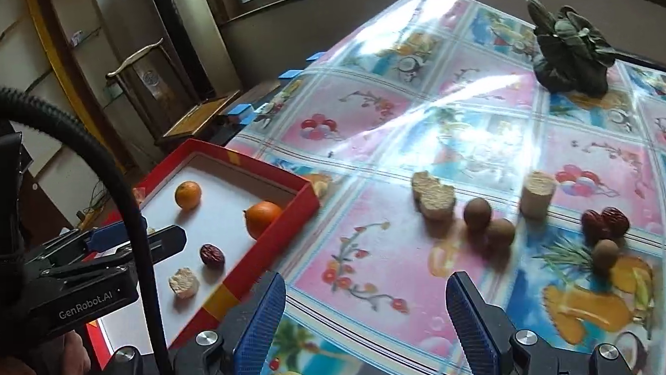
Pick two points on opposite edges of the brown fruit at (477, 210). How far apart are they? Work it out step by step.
Physical size ≈ 2.4 cm
Endpoints: (477, 197), (477, 230)
Size in pixels = 230 - 197 = 33 px
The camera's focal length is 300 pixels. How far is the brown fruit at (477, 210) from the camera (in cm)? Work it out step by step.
Depth = focal length * physical size / size in pixels = 300 * 2.4 / 33 = 21.8 cm
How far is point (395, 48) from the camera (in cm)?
40.9
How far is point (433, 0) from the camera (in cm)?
46.2
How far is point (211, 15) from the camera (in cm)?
150.7
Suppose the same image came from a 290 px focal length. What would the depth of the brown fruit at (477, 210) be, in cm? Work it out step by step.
Depth = focal length * physical size / size in pixels = 290 * 2.4 / 33 = 21.1 cm
